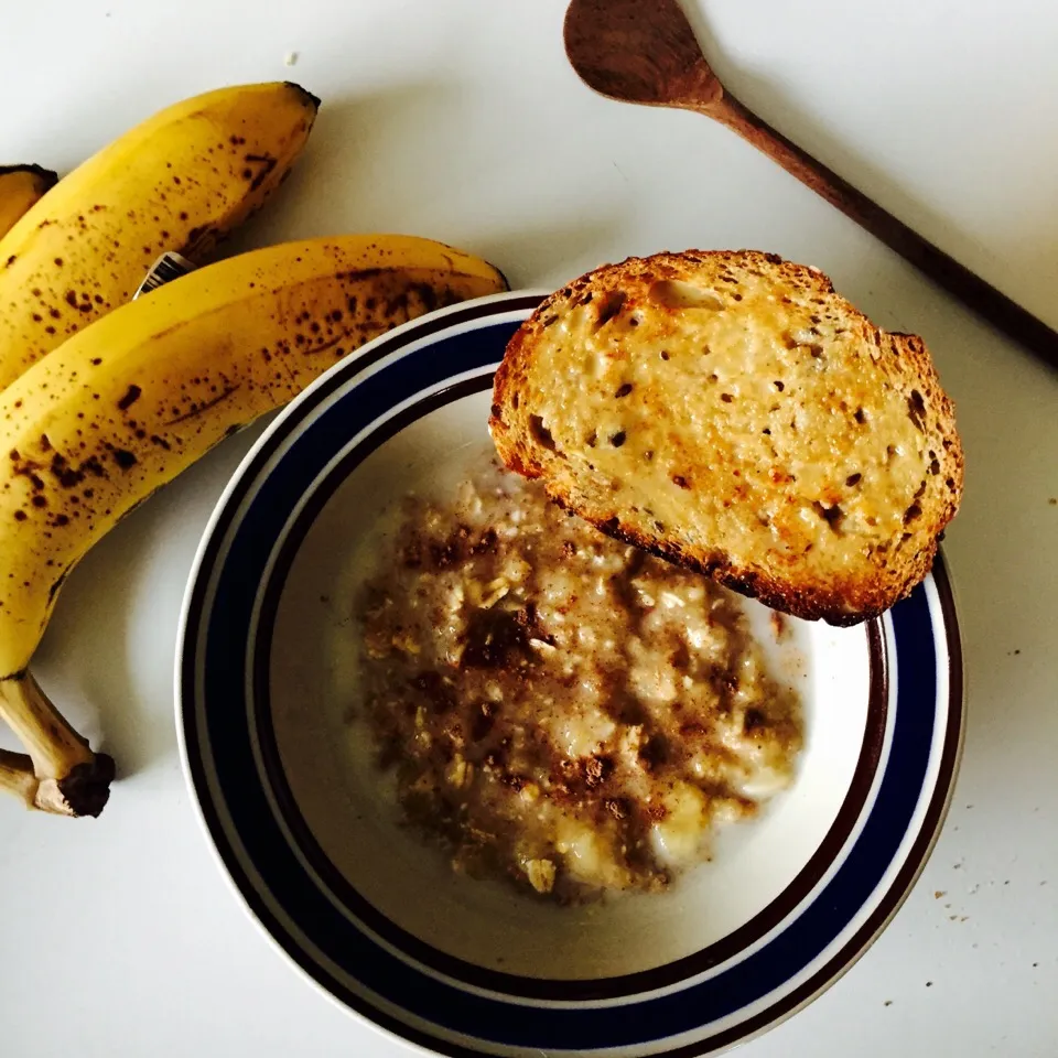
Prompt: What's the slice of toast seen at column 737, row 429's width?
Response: 3.4 inches

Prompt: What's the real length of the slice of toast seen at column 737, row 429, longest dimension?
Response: 5.0 inches

